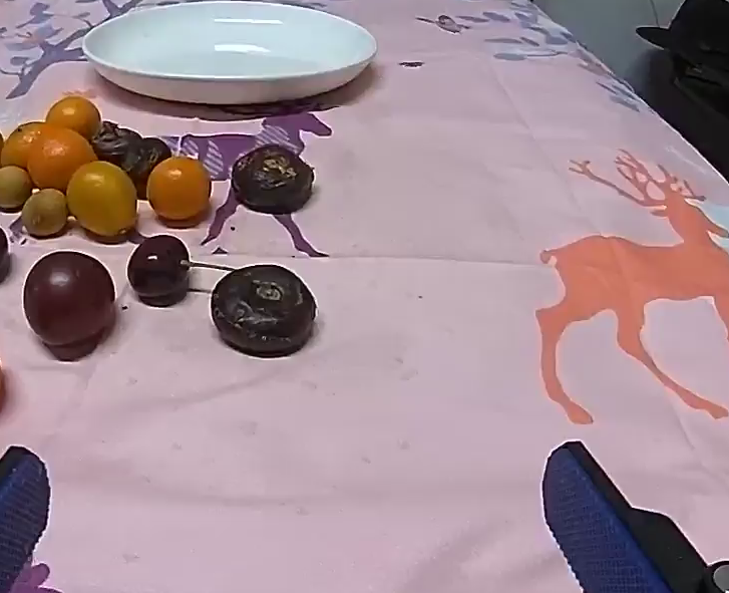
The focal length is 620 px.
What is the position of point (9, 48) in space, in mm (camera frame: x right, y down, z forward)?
(-364, -258, 527)

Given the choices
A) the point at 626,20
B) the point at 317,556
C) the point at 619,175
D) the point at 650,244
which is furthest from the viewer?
the point at 626,20

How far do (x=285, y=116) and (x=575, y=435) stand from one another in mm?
310

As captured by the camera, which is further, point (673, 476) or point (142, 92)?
point (142, 92)

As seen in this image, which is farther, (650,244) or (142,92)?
(142,92)

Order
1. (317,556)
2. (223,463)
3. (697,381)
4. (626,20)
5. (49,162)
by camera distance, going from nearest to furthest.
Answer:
1. (317,556)
2. (223,463)
3. (697,381)
4. (49,162)
5. (626,20)

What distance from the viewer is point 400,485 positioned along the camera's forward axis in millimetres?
202

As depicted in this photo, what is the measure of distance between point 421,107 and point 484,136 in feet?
0.198

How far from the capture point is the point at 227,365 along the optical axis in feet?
0.790

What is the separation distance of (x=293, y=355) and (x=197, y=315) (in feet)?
0.161

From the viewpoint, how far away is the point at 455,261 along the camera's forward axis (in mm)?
313

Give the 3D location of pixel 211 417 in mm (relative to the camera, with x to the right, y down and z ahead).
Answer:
(-55, 44, 216)

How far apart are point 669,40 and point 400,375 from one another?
1313 mm

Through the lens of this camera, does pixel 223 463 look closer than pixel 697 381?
Yes

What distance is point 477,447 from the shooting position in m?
0.219

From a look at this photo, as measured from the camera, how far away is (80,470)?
186 millimetres

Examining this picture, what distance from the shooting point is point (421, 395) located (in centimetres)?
23.7

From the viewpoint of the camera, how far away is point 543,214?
0.358 metres

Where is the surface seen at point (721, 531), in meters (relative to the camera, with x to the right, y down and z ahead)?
(0.133, 0.086, 0.189)

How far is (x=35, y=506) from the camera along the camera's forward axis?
0.096 meters

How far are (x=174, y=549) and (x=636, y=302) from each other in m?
0.248

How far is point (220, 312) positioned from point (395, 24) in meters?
0.539

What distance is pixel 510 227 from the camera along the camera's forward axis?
1.123ft
